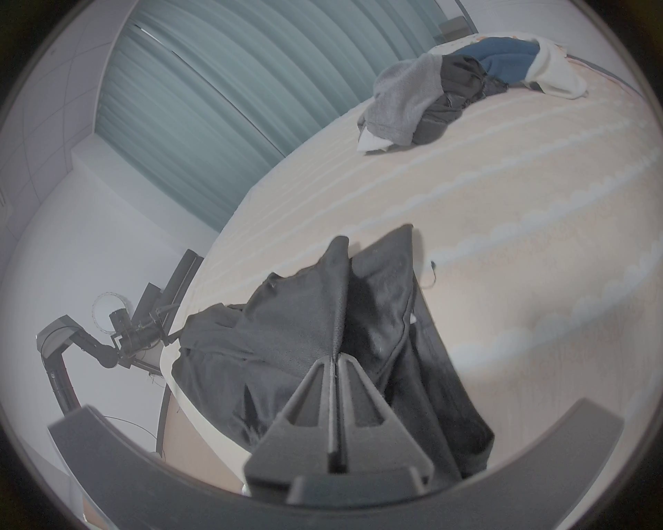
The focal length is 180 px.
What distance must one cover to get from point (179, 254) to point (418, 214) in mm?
2895

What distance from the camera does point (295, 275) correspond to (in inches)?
7.94

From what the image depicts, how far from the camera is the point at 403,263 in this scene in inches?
5.13

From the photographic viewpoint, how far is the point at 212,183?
5.492 feet

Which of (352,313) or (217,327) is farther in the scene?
(217,327)

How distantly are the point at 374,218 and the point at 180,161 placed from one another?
2345 millimetres

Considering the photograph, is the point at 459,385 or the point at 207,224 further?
the point at 207,224

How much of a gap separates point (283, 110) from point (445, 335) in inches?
66.45

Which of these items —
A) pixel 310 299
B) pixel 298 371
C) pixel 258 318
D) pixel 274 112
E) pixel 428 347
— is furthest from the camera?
pixel 274 112

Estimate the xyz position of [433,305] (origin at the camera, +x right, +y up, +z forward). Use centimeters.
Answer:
(7.2, -2.8, 11.3)

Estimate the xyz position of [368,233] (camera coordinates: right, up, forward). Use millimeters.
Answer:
(41, 34, 192)

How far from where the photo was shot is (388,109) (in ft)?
0.653

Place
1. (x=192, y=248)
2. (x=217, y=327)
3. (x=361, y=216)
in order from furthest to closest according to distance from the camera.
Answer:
1. (x=192, y=248)
2. (x=217, y=327)
3. (x=361, y=216)

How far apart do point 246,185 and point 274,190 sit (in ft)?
4.539

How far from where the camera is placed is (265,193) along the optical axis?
73.7 cm

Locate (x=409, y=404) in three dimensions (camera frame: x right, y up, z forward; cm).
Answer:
(4.4, -7.9, 8.0)

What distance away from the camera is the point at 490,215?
0.371 feet

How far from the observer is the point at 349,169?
31.7cm

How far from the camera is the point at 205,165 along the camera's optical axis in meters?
1.482

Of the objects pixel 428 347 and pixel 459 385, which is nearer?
pixel 459 385

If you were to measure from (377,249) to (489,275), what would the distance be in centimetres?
8.6

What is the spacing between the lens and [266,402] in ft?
0.417

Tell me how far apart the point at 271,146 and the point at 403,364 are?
1.779m
